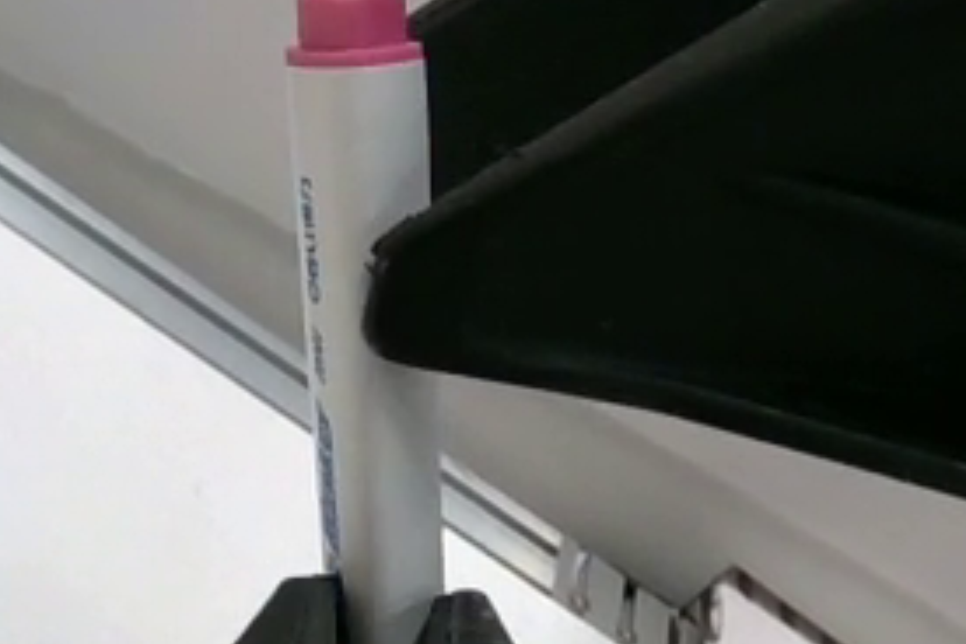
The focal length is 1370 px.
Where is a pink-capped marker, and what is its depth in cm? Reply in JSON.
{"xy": [355, 61], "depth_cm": 12.3}
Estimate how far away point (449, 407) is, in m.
0.660
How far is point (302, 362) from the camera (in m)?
0.616
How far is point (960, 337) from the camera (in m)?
0.134
